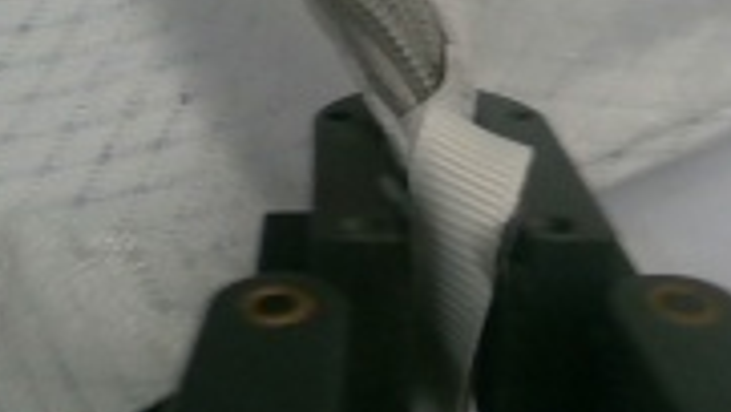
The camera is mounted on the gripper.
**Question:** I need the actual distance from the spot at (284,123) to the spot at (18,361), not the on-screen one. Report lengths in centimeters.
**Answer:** 4.8 cm

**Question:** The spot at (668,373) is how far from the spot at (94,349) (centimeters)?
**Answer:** 7.2 cm

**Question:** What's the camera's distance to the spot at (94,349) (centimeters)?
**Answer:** 10.9 cm

